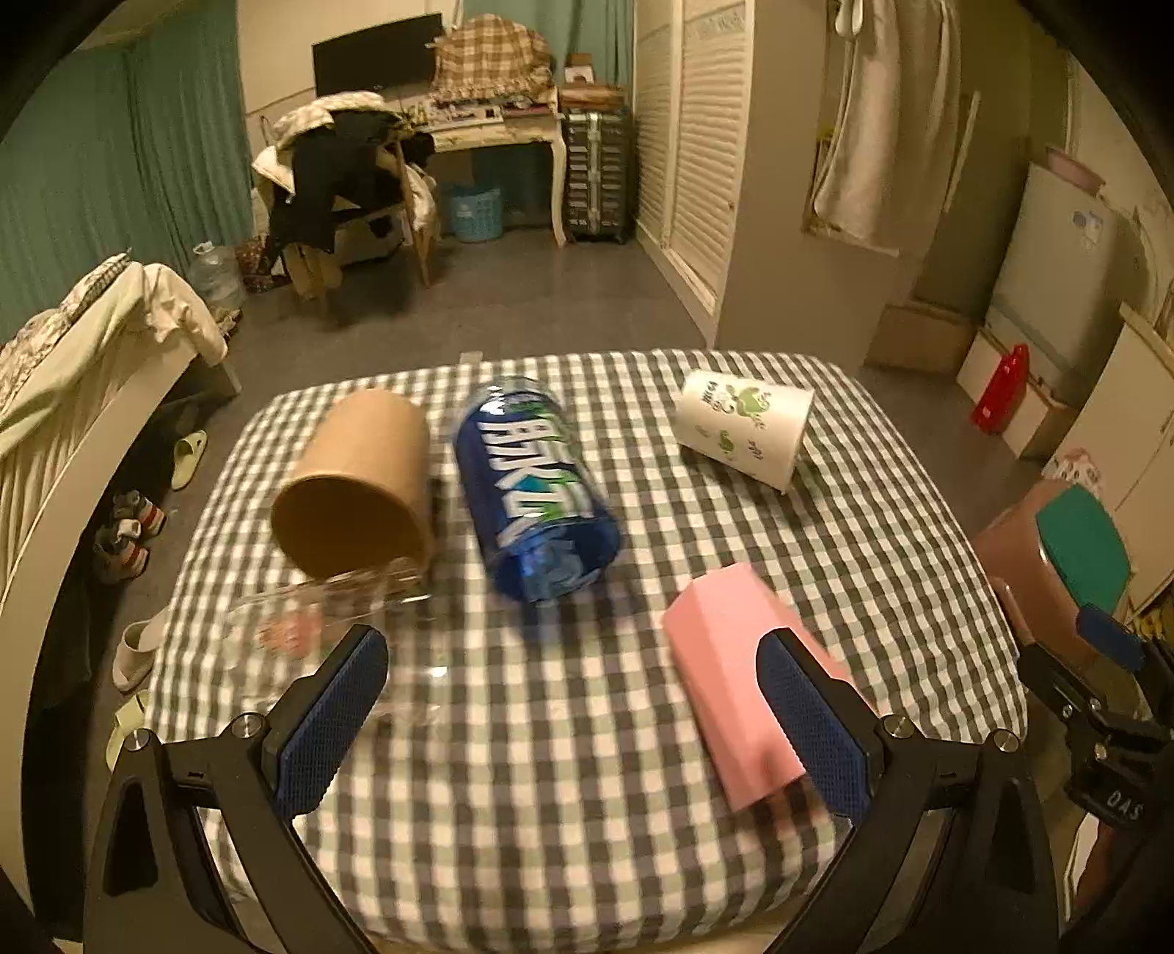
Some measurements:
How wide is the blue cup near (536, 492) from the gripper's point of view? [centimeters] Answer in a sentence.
A grasp on the blue cup near (536, 492) requires a jaw opening of about 5.9 cm.

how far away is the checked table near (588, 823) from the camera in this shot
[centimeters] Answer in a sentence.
The checked table near (588, 823) appears at a camera distance of 16.0 cm.

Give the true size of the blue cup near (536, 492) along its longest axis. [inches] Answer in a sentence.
The actual length of the blue cup near (536, 492) is close to 4.6 in.

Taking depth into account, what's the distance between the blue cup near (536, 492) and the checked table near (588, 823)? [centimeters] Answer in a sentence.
distance from the blue cup near (536, 492) to the checked table near (588, 823) is roughly 14.9 cm

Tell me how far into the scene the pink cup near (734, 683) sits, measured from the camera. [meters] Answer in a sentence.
The pink cup near (734, 683) lies at roughly 0.156 m from the camera.

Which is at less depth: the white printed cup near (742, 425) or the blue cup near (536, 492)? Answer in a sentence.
Between the white printed cup near (742, 425) and the blue cup near (536, 492), the one closer to the camera is the blue cup.

